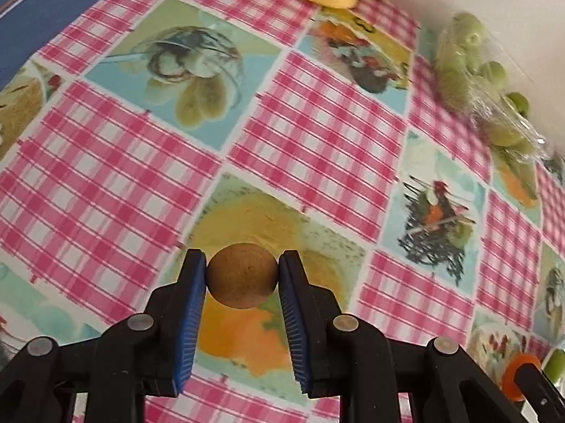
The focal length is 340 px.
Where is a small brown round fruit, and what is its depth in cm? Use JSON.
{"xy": [243, 272], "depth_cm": 11.1}
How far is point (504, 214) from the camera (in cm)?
26.8
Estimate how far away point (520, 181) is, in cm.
29.8
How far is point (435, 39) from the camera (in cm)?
36.0
